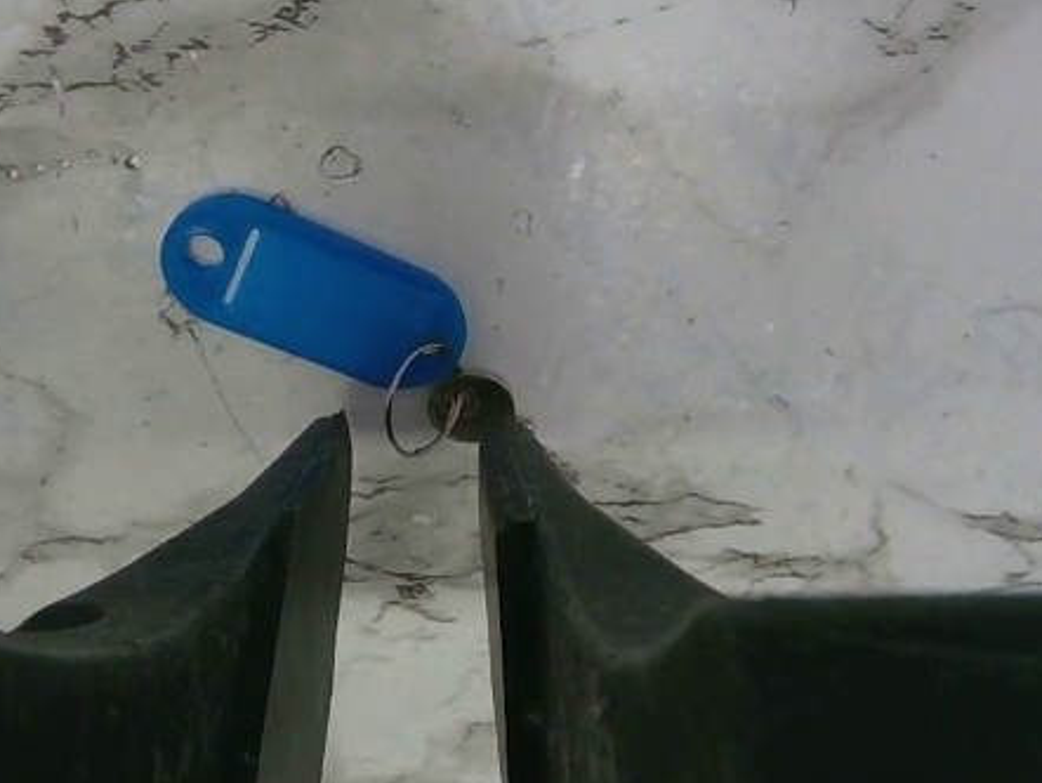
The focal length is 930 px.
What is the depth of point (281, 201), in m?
0.138
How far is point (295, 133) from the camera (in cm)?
13.3
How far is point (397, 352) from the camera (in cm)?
15.0
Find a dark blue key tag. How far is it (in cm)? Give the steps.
Pixel: (255, 270)
Edges: (165, 233), (464, 348)
Apparent size = √((464 − 165)² + (348 − 233)²) = 320 px
Actual size ≈ 4.9 cm
Distance from the camera = focal length × actual size ÷ apparent size = 930 × 4.9 ÷ 320 = 14.2 cm
